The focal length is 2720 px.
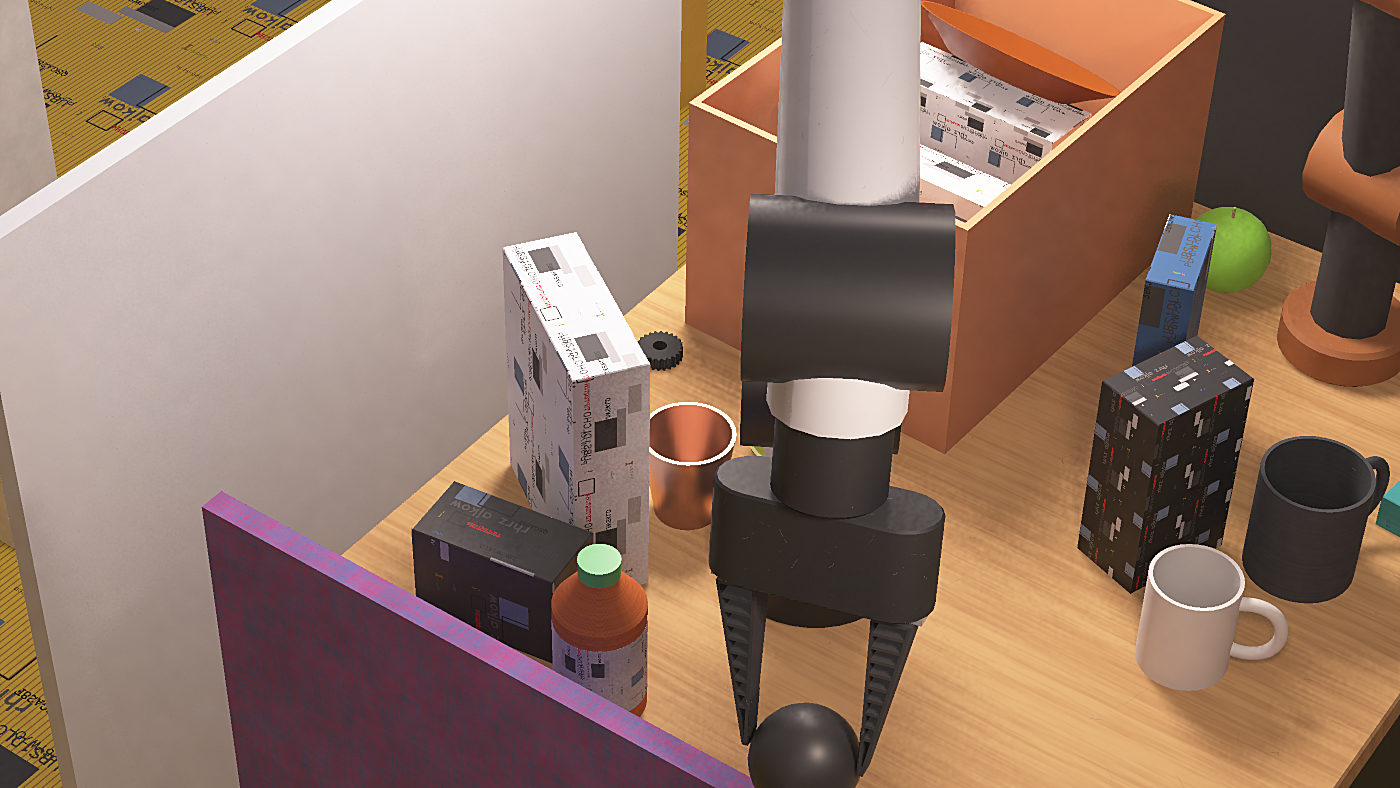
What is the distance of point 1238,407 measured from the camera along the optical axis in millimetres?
1967

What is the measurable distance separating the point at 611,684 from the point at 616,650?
3.2 cm

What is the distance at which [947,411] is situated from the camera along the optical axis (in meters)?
2.113

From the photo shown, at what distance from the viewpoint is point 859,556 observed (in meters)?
1.532

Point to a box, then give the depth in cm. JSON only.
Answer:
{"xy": [577, 397], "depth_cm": 188.2}

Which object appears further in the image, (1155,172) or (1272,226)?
(1272,226)

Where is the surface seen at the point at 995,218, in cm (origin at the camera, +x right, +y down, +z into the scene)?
(22.0, -13.1, 202.9)

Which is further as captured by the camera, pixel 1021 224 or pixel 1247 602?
pixel 1021 224

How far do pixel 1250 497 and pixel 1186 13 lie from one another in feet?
1.371

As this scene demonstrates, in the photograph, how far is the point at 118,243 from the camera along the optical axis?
6.848 feet

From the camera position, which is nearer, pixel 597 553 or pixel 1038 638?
pixel 597 553

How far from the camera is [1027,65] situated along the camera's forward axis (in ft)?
7.080

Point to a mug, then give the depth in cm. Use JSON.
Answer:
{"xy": [1307, 537], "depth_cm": 197.9}

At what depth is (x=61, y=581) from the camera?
2.195 m

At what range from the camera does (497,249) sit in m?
2.555

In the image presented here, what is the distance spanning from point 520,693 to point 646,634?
0.138 metres

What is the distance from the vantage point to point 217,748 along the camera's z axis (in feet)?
8.171

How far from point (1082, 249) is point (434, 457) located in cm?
72.2

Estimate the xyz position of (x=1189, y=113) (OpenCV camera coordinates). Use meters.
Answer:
(0.406, -0.233, 2.257)
